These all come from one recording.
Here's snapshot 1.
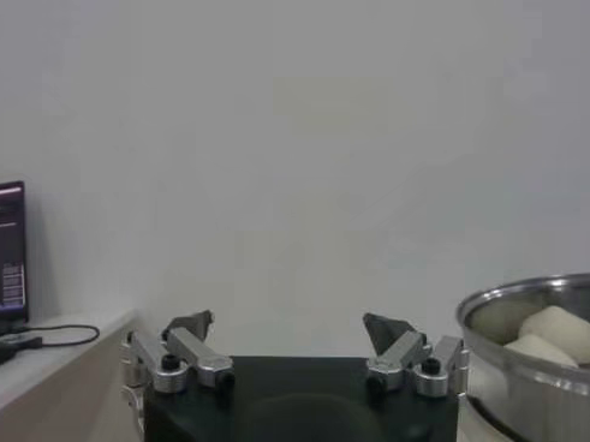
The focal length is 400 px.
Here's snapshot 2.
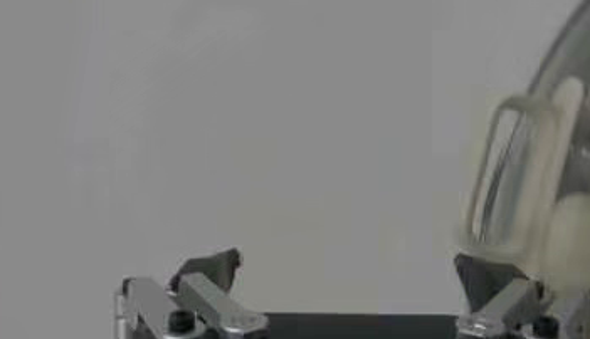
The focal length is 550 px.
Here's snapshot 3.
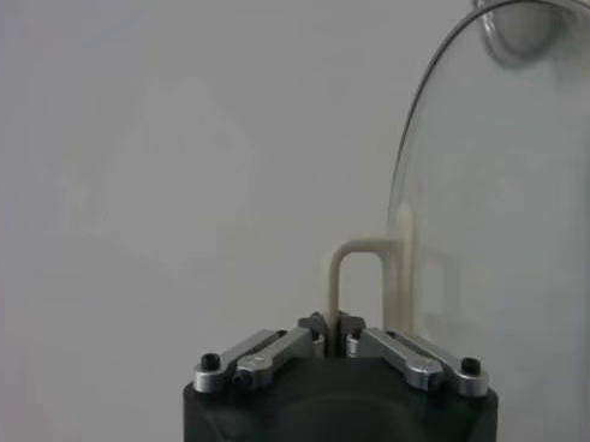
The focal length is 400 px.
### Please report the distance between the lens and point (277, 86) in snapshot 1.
667 mm

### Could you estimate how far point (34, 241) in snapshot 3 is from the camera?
607 mm

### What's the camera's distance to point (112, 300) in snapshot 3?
609 mm

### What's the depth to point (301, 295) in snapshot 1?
678 mm

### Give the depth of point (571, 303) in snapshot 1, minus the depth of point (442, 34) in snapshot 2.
-105 mm

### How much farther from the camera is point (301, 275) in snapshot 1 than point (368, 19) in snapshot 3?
142 mm

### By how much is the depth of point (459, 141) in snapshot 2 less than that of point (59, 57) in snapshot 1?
90 mm

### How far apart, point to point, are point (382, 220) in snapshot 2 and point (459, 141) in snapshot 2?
120 mm

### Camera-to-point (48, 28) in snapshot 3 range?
585 mm

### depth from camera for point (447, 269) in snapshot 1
663 mm

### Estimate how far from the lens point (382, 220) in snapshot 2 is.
598 mm

